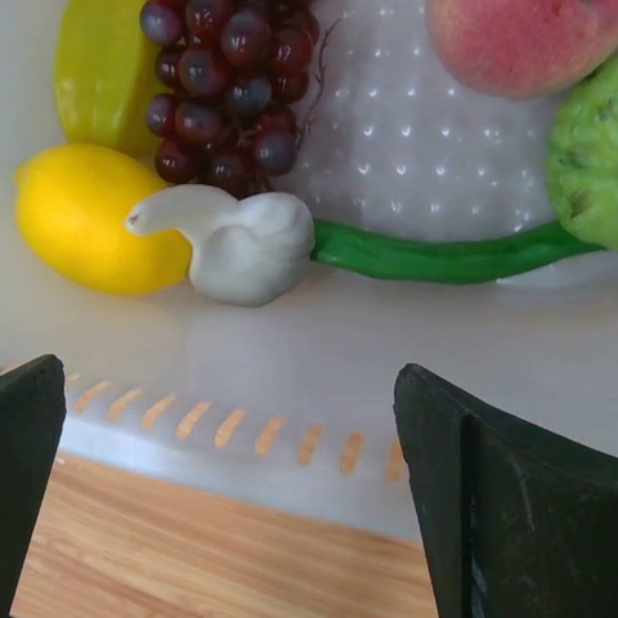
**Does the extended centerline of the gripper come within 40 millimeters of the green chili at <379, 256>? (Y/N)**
N

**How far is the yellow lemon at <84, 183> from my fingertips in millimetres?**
119

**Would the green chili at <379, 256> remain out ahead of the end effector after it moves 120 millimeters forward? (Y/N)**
N

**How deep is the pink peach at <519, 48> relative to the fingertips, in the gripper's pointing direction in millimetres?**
107

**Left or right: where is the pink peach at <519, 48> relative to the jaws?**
right

